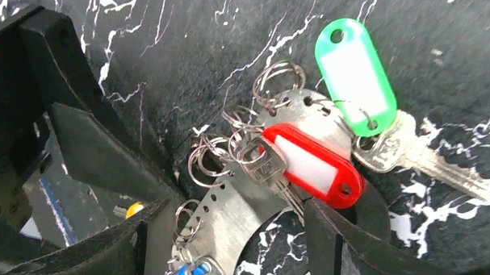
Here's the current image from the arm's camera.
(1) Looking at this photo directly, which side of the picture is the green tag at [349, 63] on, right or left?
Solution: right
(2) Which half of the photo would you search to find the red tag at [324, 174], left or right?
Solution: right
(3) Counting objects from the left edge of the photo, would the red tag at [324, 174] be counted before the silver key at [401, 150]?
Solution: yes
(4) Would lifting the green tag at [349, 63] straight up in the picture leave it on the right side of the image?
Solution: yes
